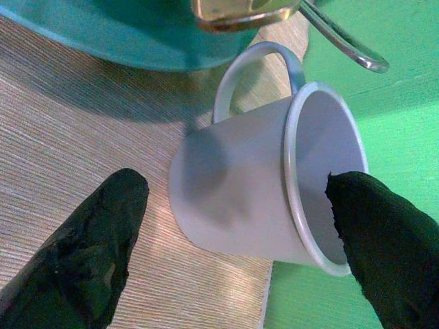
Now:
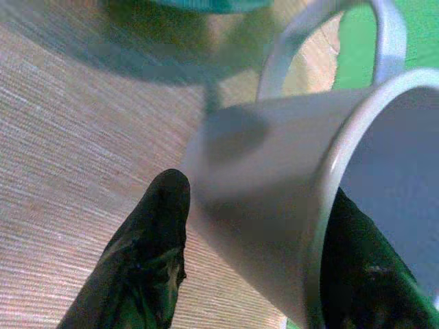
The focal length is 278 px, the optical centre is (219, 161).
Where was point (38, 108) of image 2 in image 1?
[51, 148]
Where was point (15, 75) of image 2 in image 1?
[35, 124]
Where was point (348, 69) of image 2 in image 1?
hidden
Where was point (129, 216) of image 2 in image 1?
on the gripper
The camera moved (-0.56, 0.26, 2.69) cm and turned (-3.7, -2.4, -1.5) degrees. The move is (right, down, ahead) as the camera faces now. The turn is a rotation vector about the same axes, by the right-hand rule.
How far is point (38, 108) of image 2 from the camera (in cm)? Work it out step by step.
Same point in image 1: (51, 148)
Lens distortion: small
Without the rotation = (51, 148) rotated by (3.7, 2.4, 1.5) degrees = (66, 126)
Parallax in x = 66 - 38 = 28 px
Pixels from centre = 66 - 219 = -153 px
Depth = (focal length · move right - pixels from centre · move ahead) / parallax = (278 · (-0.56) - (-153) · 2.69) / 28 = (-155.68 - (-411.57)) / 28 = 255.89 / 28 = 9.1 cm
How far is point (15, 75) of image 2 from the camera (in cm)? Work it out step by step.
Same point in image 1: (35, 124)
Lens distortion: small
Without the rotation = (35, 124) rotated by (3.7, 2.4, 1.5) degrees = (51, 102)
Parallax in x = 51 - 15 = 36 px
Pixels from centre = 51 - 219 = -168 px
Depth = (focal length · move right - pixels from centre · move ahead) / parallax = (278 · (-0.56) - (-168) · 2.69) / 36 = (-155.68 - (-451.92)) / 36 = 296.24 / 36 = 8.2 cm
